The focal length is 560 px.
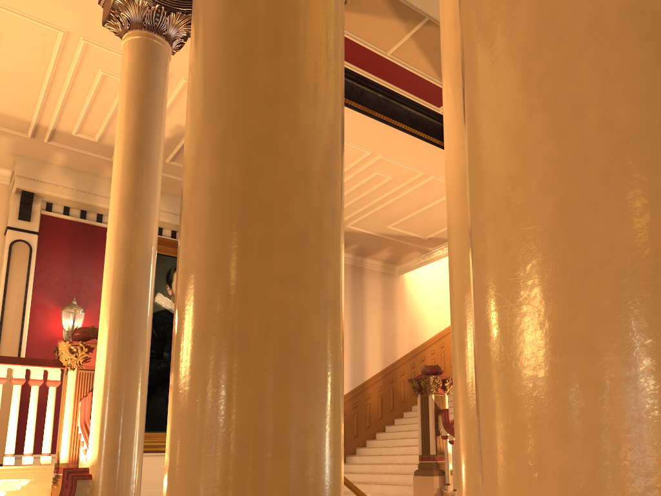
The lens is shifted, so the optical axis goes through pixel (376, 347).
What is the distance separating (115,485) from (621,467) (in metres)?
3.94

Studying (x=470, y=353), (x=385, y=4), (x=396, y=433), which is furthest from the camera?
(x=396, y=433)

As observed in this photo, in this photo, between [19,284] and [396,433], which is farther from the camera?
[396,433]

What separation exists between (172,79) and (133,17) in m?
2.05

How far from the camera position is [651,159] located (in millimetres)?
389

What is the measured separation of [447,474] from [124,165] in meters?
5.12

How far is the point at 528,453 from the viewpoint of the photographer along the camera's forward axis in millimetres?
426

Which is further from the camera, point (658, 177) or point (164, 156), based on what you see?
point (164, 156)

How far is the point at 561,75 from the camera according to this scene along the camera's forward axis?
0.44m

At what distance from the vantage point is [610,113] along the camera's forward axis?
41cm

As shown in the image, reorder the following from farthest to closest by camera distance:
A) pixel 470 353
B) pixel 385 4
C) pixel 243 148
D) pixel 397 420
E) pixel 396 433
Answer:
pixel 397 420 → pixel 396 433 → pixel 385 4 → pixel 470 353 → pixel 243 148

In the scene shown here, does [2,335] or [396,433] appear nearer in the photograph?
[2,335]

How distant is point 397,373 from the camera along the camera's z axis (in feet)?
40.2

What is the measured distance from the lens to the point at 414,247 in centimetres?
1159

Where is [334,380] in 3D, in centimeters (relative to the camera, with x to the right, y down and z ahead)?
(-8, 6, 111)

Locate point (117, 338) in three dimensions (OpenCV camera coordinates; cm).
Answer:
(-179, -7, 390)

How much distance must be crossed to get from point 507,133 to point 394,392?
1169 centimetres

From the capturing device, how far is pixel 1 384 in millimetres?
4575

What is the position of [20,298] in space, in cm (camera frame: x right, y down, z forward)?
(-490, -69, 777)

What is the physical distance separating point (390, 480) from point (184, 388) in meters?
8.42

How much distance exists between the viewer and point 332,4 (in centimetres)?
125

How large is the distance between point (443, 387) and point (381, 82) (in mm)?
3840

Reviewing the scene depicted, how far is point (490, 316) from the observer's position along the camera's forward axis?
488mm
